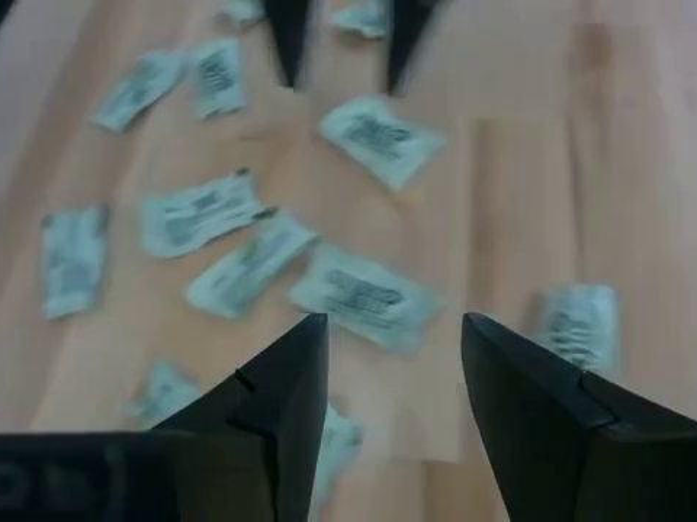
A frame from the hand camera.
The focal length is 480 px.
- What is the longest measurement of the sachet?
- 5.5 centimetres
- How far should the jaws open to grab the sachet?
- 3.0 centimetres
